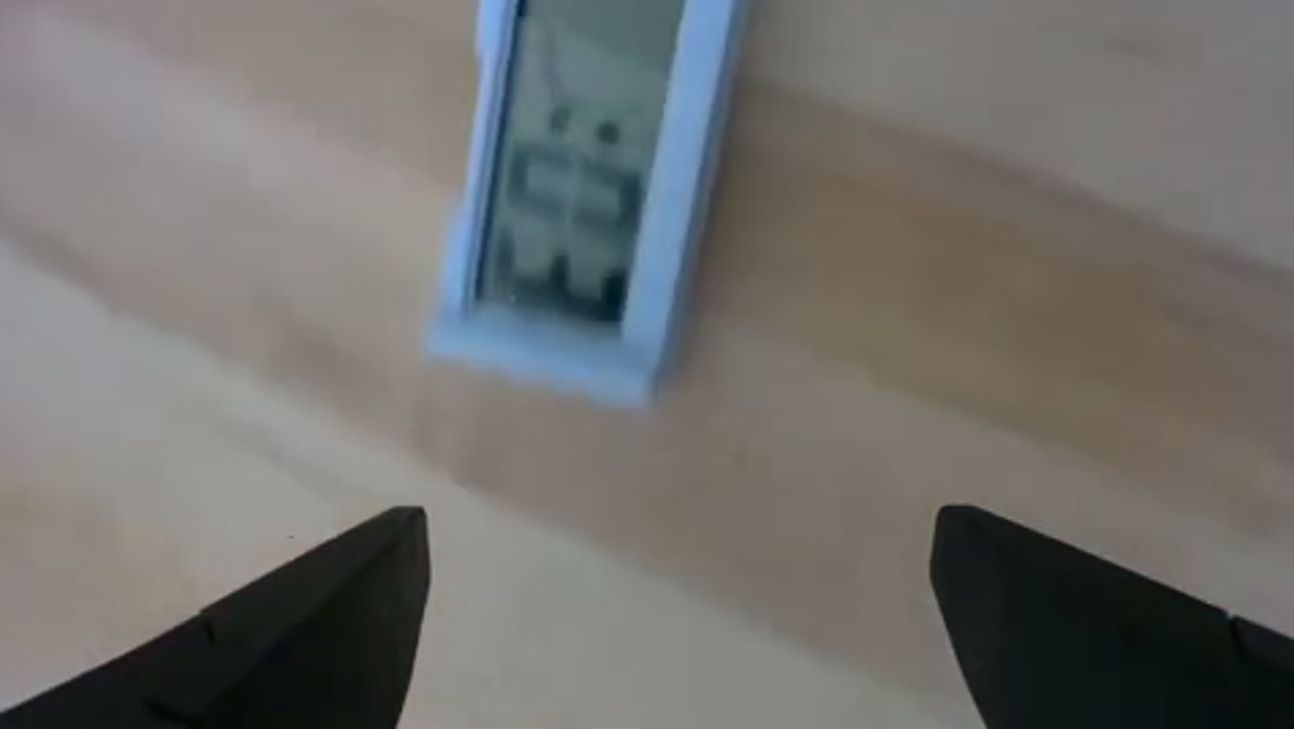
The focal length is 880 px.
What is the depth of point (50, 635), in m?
0.170
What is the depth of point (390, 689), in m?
0.092
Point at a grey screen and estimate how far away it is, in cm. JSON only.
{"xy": [585, 172], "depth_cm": 11.2}
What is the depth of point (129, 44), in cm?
13.8
